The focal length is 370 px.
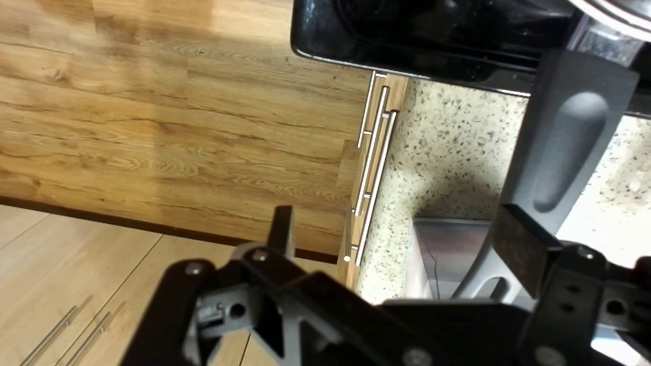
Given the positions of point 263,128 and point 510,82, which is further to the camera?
point 263,128

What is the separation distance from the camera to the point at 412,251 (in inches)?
12.64

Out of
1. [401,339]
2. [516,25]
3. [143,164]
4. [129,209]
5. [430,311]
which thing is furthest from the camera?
[129,209]

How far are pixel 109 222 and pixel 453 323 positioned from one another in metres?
1.544

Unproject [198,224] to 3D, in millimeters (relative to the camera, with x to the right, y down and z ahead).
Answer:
(-487, 153, 1400)

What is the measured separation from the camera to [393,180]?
0.324 m

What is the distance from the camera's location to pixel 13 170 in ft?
4.422

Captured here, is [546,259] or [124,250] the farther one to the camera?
[124,250]

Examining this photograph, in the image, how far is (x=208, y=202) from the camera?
4.441 ft

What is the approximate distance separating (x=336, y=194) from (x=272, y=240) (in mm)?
1171

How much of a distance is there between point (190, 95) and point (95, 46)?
0.309m

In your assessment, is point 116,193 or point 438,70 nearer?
point 438,70

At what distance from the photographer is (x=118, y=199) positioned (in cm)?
137.7

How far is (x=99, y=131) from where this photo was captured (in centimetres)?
126.2

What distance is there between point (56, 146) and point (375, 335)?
155.7 cm

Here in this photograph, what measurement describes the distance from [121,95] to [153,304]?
4.290 ft

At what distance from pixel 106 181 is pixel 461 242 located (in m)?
1.388

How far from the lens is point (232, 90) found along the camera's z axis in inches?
45.75

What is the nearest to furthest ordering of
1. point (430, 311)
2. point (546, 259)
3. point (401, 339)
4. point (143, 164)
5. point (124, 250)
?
point (401, 339) → point (430, 311) → point (546, 259) → point (124, 250) → point (143, 164)

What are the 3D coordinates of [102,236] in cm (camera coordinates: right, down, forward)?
(-75.6, 17.6, 125.2)

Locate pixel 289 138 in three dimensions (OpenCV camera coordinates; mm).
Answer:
(-127, -148, 1219)

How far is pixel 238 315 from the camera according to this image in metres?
0.114

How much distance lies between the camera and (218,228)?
1.403 m
